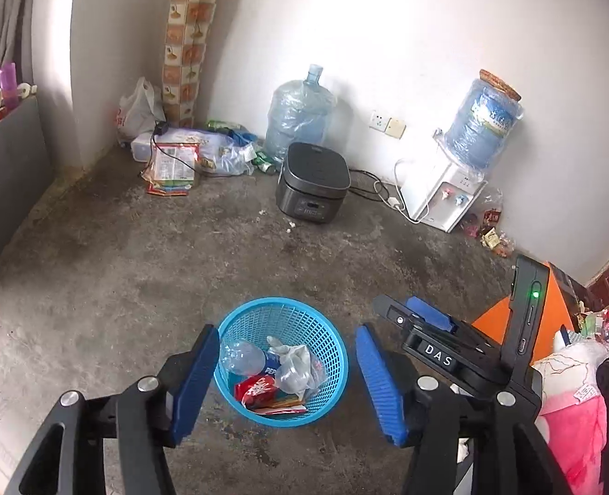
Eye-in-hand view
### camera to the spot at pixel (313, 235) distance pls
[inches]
40.7

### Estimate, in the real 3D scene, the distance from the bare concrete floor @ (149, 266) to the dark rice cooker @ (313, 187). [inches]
22.6

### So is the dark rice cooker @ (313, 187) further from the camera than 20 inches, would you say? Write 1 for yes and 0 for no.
1

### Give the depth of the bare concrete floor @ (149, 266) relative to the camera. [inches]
29.5

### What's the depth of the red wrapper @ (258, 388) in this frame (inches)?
19.2

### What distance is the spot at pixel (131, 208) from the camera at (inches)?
34.1

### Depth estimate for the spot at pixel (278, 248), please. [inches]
37.0

